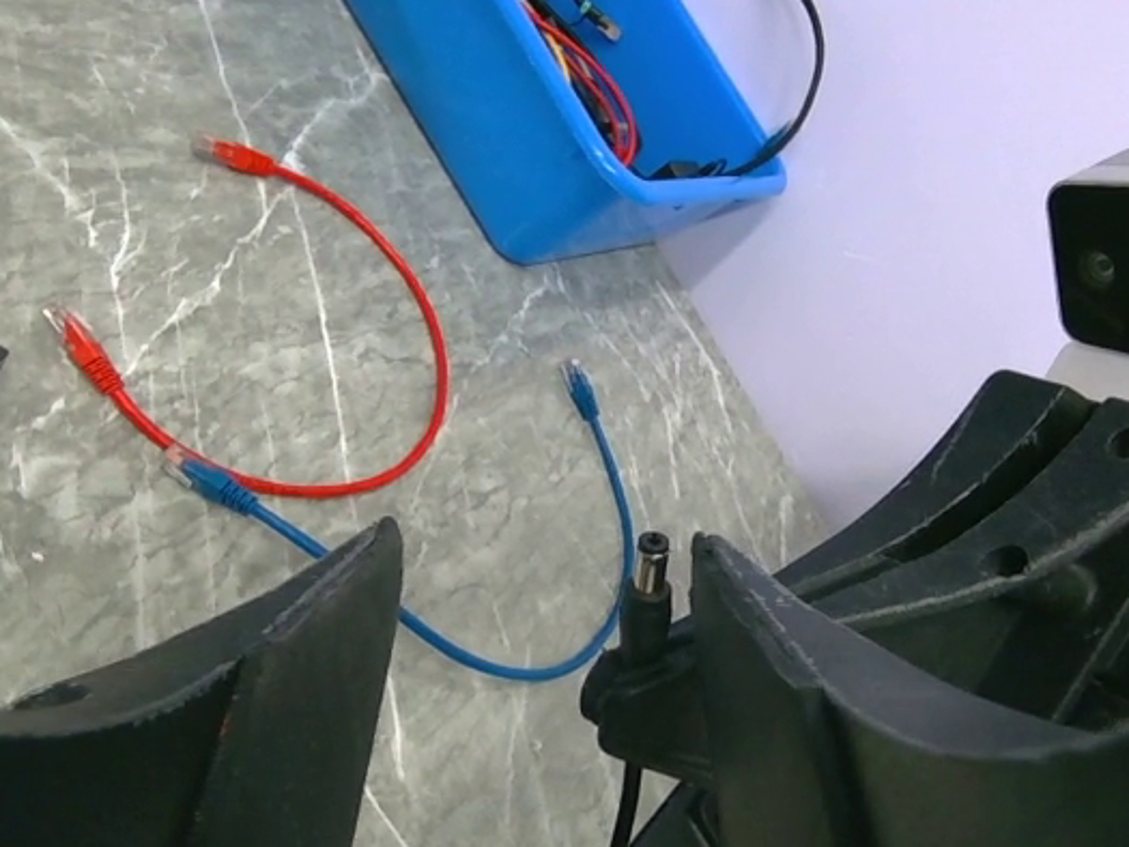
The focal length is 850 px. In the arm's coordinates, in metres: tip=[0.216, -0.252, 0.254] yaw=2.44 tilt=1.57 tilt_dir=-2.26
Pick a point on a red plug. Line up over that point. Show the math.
Red plug: pixel (229, 153)
Spot straight below the gripper: (92, 824)
Gap right in the picture ≈ -0.060 m (as if seen from straight overhead; perspective puts the point's pixel right of the landing spot)
Gap up in the picture ≈ 0.329 m
Picture right, in the arm's axes = (cos(yaw), sin(yaw)) = (cos(2.44), sin(2.44)) = (-0.764, 0.645)
Picture up, in the arm's axes = (-sin(yaw), cos(yaw)) = (-0.645, -0.764)
Move = gap right × picture right + gap up × picture up = -0.060 × (-0.764, 0.645) + 0.329 × (-0.645, -0.764) = (-0.166, -0.290) m
New position = tip + move = (0.216, -0.252) + (-0.166, -0.290) = (0.050, -0.542) m
Distance to move = √((-0.166)² + (-0.290)²) = 0.334 m
Lined up already (within 0.02 m)? 0.334 ≥ 0.02, so no
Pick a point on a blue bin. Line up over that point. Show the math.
Blue bin: pixel (540, 179)
Spot straight below the gripper: (92, 824)
Gap right in the picture ≈ 0.104 m
Gap up in the picture ≈ 0.404 m
Picture right, in the arm's axes = (cos(yaw), sin(yaw)) = (cos(2.44), sin(2.44)) = (-0.764, 0.645)
Picture up, in the arm's axes = (-sin(yaw), cos(yaw)) = (-0.645, -0.764)
Move = gap right × picture right + gap up × picture up = 0.104 × (-0.764, 0.645) + 0.404 × (-0.645, -0.764) = (-0.340, -0.242) m
New position = tip + move = (0.216, -0.252) + (-0.340, -0.242) = (-0.124, -0.494) m
Distance to move = √((-0.340)² + (-0.242)²) = 0.417 m
Lined up already (within 0.02 m)? 0.417 ≥ 0.02, so no
